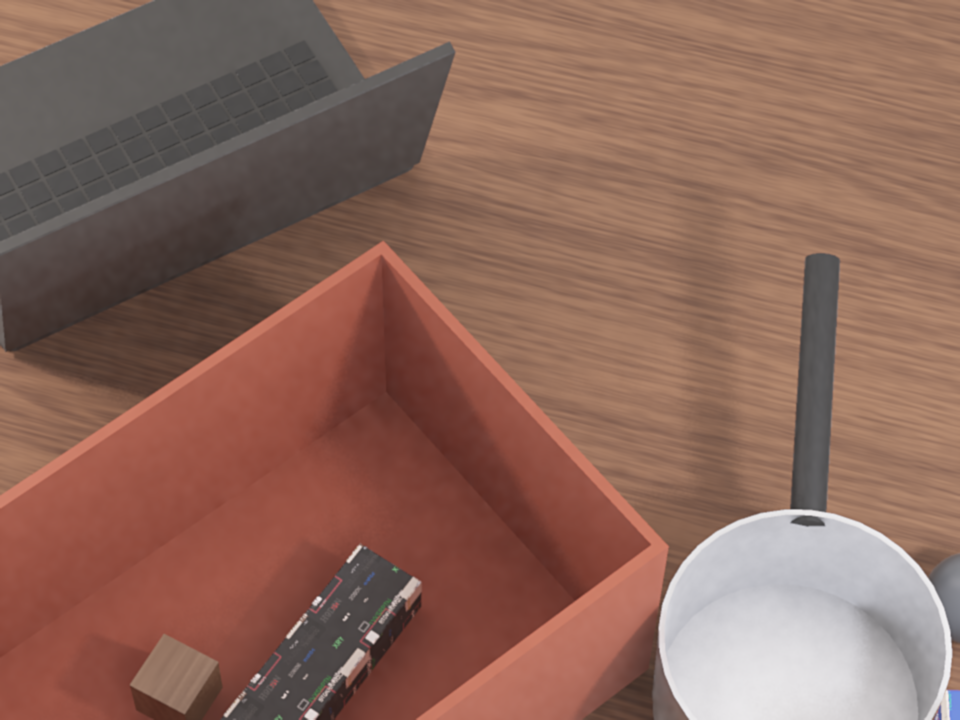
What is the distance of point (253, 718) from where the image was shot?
1.616 metres

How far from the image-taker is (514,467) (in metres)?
1.648

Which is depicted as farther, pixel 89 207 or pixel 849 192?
pixel 849 192

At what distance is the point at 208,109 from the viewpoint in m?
1.869

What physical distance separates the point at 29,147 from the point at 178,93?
10.9 centimetres

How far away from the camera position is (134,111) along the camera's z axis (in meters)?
1.868

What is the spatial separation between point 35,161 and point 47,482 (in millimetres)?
362

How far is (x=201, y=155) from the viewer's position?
1.632 meters

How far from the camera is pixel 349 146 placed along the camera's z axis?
1.743 metres

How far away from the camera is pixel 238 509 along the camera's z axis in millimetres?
1726

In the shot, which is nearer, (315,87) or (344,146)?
(344,146)

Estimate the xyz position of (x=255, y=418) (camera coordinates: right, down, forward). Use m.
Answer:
(-0.138, 0.036, 1.671)

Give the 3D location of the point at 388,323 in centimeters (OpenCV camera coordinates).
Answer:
(-5.7, -2.3, 168.8)

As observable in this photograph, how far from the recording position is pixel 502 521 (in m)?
1.724

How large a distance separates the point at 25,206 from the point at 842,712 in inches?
25.04

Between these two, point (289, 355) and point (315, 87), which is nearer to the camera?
point (289, 355)

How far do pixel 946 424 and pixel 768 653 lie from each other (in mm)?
206
